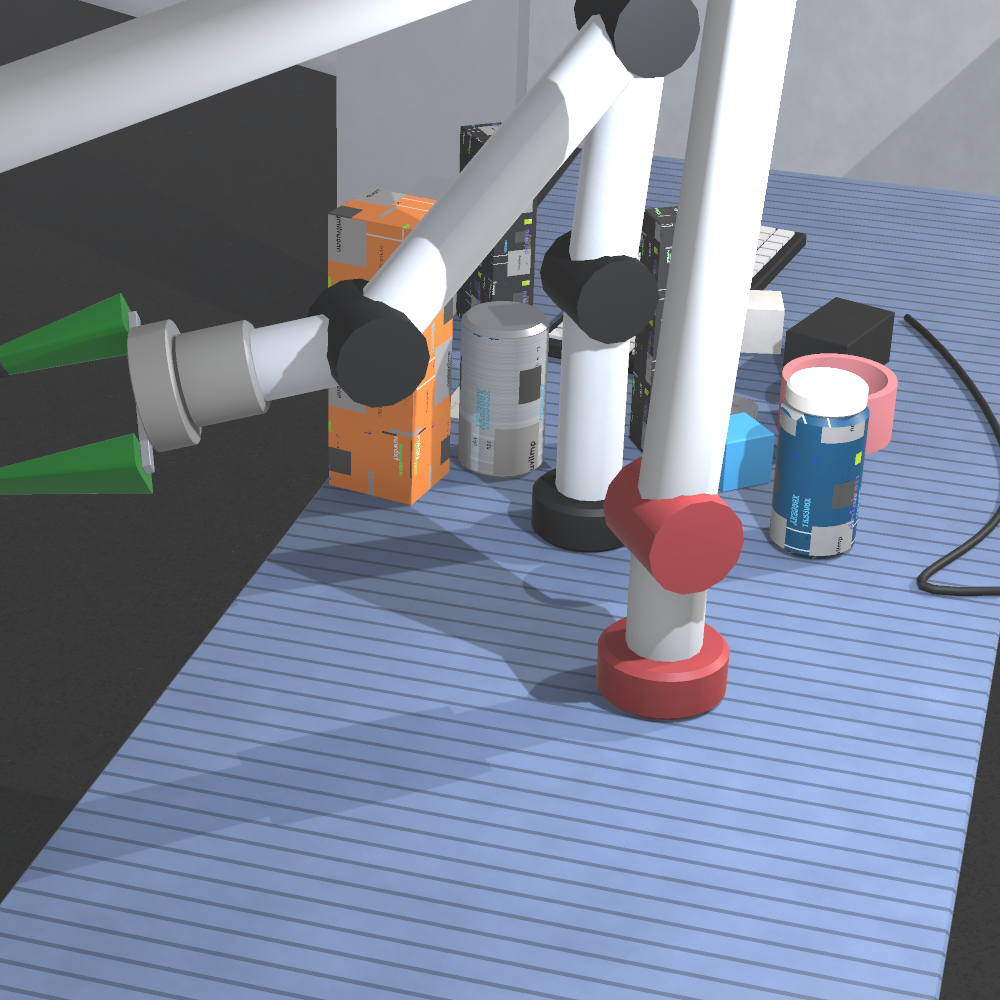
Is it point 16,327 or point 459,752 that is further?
point 16,327

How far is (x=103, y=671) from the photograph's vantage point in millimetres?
3245

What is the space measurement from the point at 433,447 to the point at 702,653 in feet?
1.121

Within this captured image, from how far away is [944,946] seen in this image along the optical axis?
127.8 cm

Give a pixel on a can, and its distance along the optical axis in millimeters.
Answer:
(503, 389), 1729 millimeters

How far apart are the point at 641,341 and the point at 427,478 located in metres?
0.200

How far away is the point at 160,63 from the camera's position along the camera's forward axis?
1.163 meters

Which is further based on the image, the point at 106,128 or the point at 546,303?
the point at 546,303

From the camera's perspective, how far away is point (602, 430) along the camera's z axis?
163.8 cm

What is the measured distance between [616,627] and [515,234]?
1.761ft

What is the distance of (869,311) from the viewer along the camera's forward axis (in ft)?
6.442

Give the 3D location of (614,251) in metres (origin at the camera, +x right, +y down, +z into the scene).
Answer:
(0.078, -0.169, 1.577)

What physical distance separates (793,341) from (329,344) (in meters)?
0.589

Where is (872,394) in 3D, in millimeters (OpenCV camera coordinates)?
(291, -82, 1810)

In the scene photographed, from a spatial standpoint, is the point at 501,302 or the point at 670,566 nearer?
the point at 670,566

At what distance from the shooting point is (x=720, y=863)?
133.9cm

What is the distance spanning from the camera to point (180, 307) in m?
4.414

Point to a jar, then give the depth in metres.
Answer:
[819,462], 1.627 metres

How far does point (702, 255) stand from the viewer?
4.432 feet
